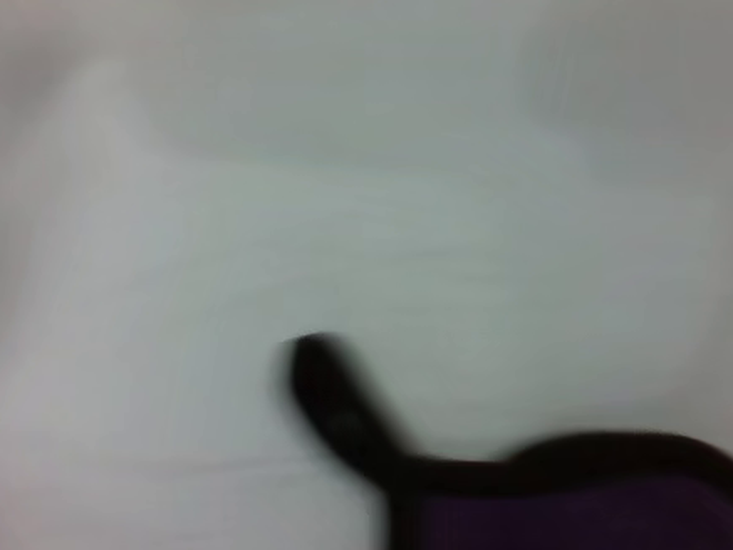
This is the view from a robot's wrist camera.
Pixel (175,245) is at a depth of 25cm.
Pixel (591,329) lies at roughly 25cm from the camera.
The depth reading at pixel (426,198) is 26cm.
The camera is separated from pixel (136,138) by 26cm.
